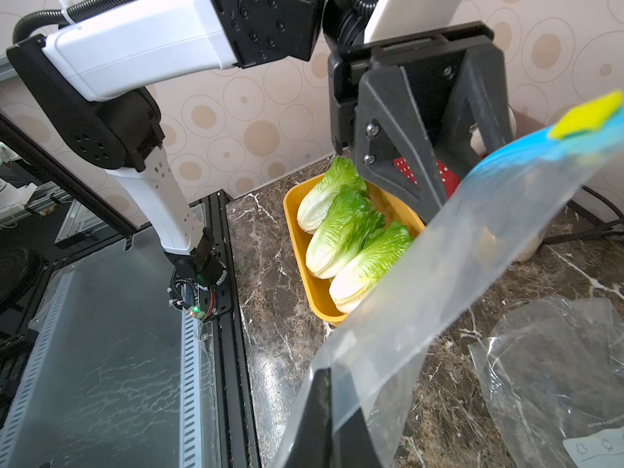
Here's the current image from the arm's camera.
Which sits in front relative to the camera, the spot at pixel <171, 278> or the spot at pixel <600, 83>?
The spot at pixel <600, 83>.
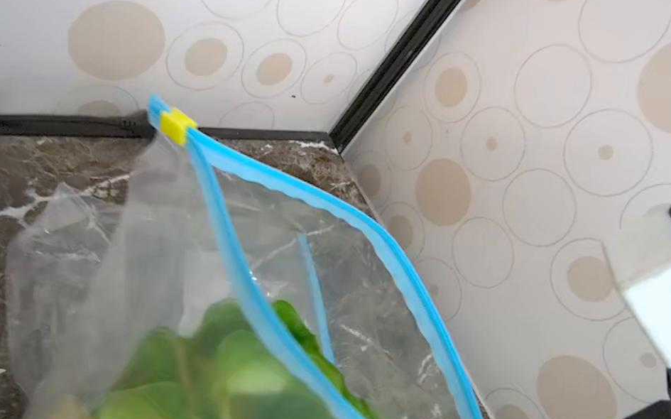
Which sits in front relative to the camera, the spot at pixel <202, 91> or the spot at pixel <108, 6>?
The spot at pixel <108, 6>.
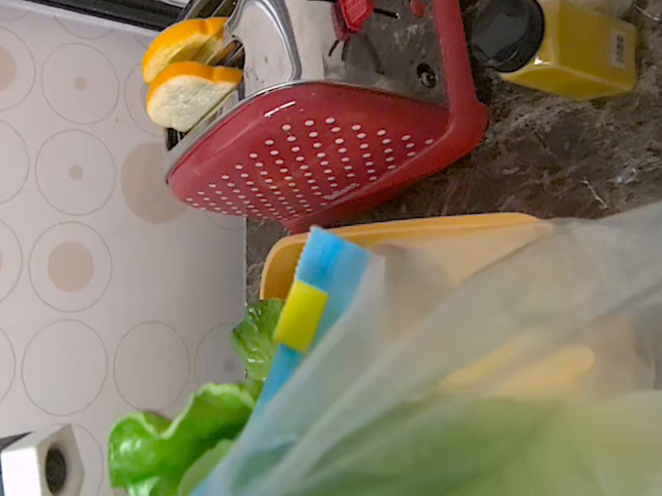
Which sits in front relative to the camera, the spot at pixel <20, 390> or the spot at pixel <335, 161>?
The spot at pixel <335, 161>.
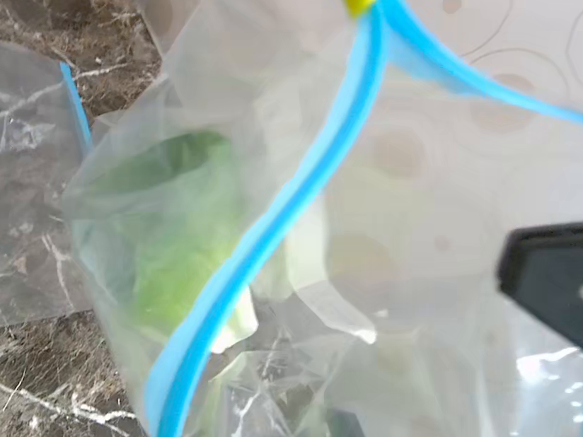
Which sits in front relative to the camera, the spot at pixel <158, 4> or the spot at pixel <576, 245>?
The spot at pixel <576, 245>.
